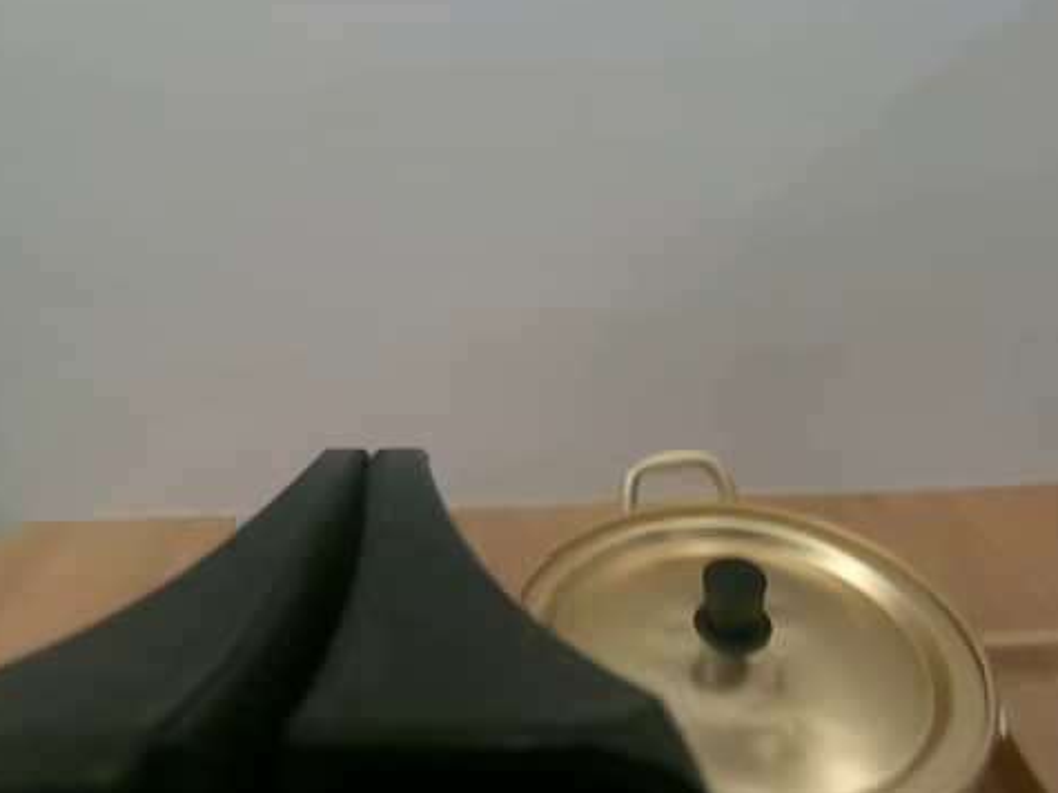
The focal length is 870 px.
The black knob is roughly 2 cm across.
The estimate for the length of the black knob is 3 cm.
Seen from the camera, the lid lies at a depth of 30 cm.
